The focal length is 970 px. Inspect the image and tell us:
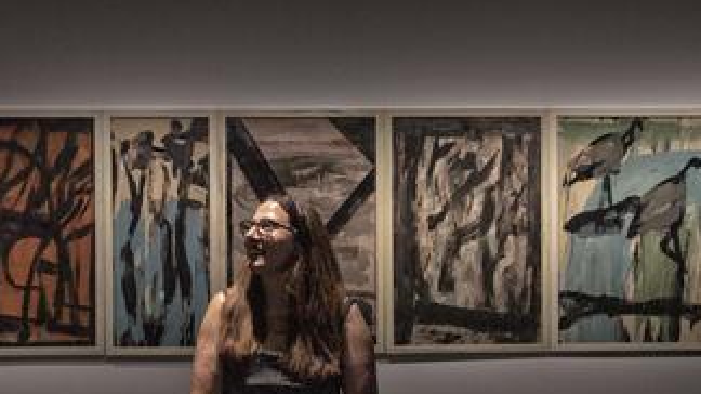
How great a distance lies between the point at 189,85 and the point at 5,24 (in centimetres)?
107

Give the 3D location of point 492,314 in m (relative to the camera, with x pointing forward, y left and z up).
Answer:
(5.41, -0.78, -0.66)

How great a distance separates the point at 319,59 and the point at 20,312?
7.09 feet

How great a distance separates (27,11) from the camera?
17.3 ft

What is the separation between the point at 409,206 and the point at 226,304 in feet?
8.05

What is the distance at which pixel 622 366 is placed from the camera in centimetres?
552

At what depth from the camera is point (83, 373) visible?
5215 mm

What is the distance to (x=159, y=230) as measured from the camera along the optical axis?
204 inches

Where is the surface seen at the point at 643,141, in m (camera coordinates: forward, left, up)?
(5.54, -1.62, 0.30)

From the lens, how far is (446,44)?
5.51 m

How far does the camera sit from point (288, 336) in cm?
296

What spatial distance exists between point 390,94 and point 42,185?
1.98 m

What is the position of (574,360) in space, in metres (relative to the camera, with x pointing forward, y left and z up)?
(5.50, -1.25, -0.92)

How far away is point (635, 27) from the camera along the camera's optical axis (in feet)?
18.4

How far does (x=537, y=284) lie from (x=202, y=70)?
2.20 metres

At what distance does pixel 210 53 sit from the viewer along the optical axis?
5.35 meters

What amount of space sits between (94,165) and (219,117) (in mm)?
734

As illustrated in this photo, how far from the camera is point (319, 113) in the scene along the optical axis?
5.34 meters
